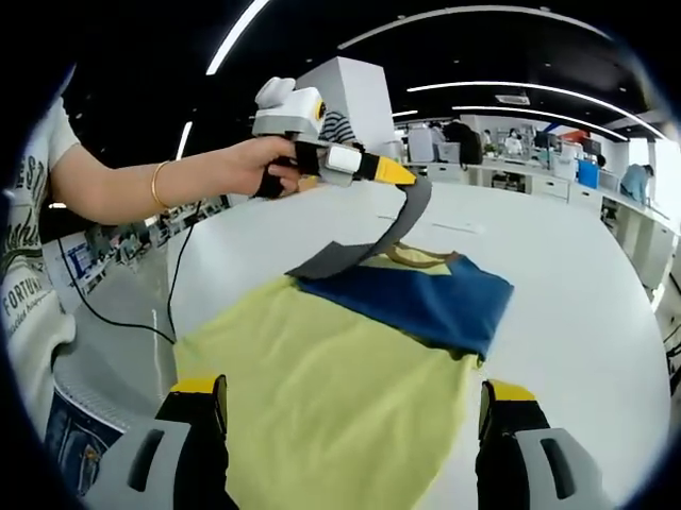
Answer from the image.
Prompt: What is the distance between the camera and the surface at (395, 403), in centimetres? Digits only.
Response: 16.5

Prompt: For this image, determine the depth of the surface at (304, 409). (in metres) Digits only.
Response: 0.175

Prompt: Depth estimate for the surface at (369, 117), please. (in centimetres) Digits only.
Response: 268.7

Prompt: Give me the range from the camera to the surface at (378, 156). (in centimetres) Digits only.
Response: 20.7

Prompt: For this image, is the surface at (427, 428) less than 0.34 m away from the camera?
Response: yes

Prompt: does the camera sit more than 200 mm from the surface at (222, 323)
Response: yes

